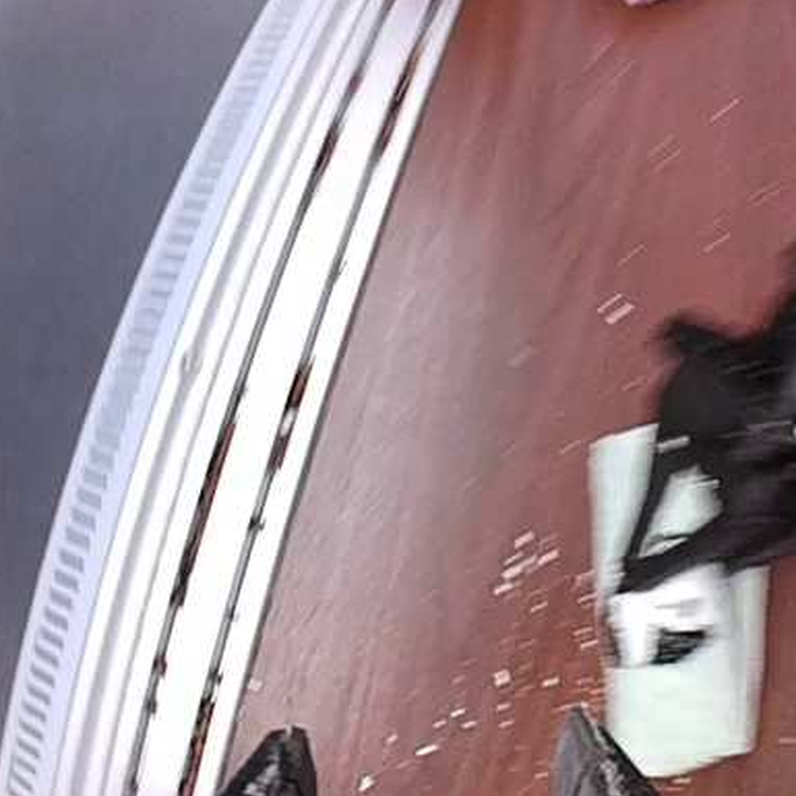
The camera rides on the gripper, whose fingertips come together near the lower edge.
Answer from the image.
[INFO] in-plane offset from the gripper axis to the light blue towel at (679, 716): right: 9.3 centimeters, down: 11.9 centimeters
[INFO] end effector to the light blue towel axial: 10.0 centimeters
